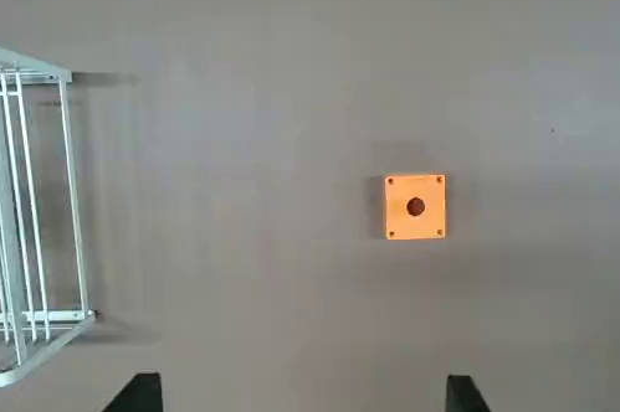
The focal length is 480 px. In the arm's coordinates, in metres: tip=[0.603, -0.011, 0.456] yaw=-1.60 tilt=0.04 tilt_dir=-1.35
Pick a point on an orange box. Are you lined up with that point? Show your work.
Orange box: at (414, 197)
Spot straight below the gripper: (318, 224)
Gap right in the picture ~ 0.115 m
Gap up in the picture ~ 0.035 m
Picture right, in the arm's axes = (cos(yaw), sin(yaw)) = (cos(-1.60), sin(-1.60)) = (-0.029, -1.000)
Picture up, in the arm's axes = (-sin(yaw), cos(yaw)) = (1.000, -0.029)
Move = gap right * picture right + gap up * picture up = 0.115 * (-0.029, -1.000) + 0.035 * (1.000, -0.029) = (0.032, -0.116) m
Target = tip + move = (0.603, -0.011) + (0.032, -0.116) = (0.635, -0.127) m
Length of the move = sqrt(0.032**2 + (-0.116)**2) = 0.120 m
Lined up (within 0.02 m)? 0.120 >= 0.02, so no
